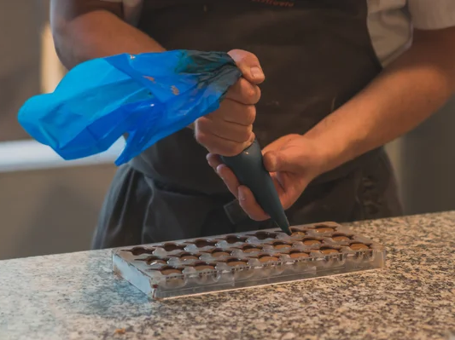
From one end to the other, the chocolate mold tray is roughly 0.281 meters.
The chocolate mold tray sits 1.025 meters from the camera.
